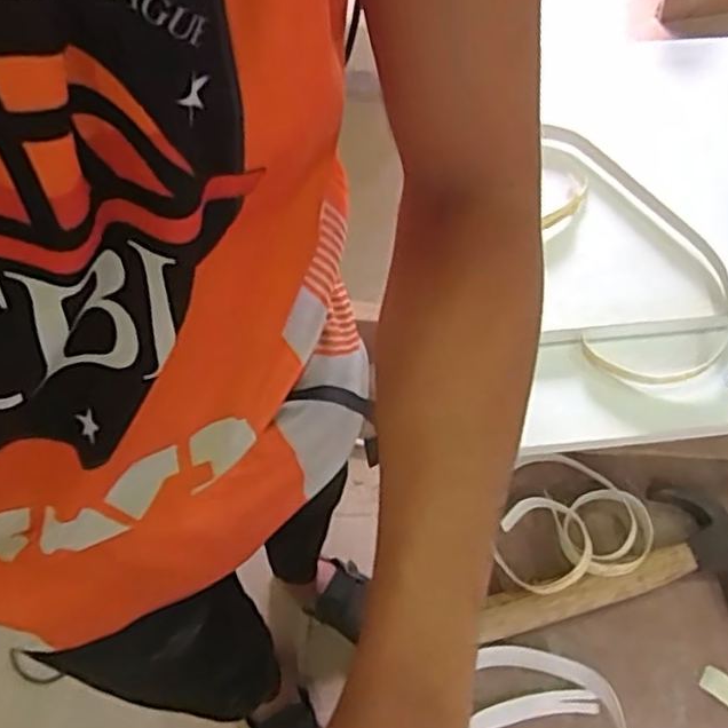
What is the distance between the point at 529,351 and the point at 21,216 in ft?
0.743

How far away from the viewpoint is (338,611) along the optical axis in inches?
51.50

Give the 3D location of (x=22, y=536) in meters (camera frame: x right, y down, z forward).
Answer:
(-0.174, 0.090, 0.414)

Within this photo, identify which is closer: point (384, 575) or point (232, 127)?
point (232, 127)

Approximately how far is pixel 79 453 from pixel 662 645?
20.38 inches

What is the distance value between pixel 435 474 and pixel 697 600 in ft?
1.435

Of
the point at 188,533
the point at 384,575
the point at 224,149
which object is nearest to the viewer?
the point at 224,149

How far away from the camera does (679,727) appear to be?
1.967ft

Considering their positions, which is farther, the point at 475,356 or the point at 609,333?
the point at 609,333

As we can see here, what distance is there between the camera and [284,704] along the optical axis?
1280mm

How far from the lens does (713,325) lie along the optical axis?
61.5 centimetres

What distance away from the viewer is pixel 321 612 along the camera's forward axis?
132.8 cm

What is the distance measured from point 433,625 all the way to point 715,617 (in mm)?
446

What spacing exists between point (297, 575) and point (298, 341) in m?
0.931

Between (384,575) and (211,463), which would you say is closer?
(384,575)

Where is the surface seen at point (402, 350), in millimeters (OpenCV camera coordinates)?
(21, -6, 367)

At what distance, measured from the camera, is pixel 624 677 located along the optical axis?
2.047 feet

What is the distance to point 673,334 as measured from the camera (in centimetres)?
62.5

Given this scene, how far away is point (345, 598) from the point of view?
132.1 cm

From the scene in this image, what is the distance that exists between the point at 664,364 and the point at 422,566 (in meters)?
0.387

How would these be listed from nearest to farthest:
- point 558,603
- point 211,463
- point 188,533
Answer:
point 211,463 < point 188,533 < point 558,603

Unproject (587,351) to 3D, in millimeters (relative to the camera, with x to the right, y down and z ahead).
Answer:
(195, -10, 622)

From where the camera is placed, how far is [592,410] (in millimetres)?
607
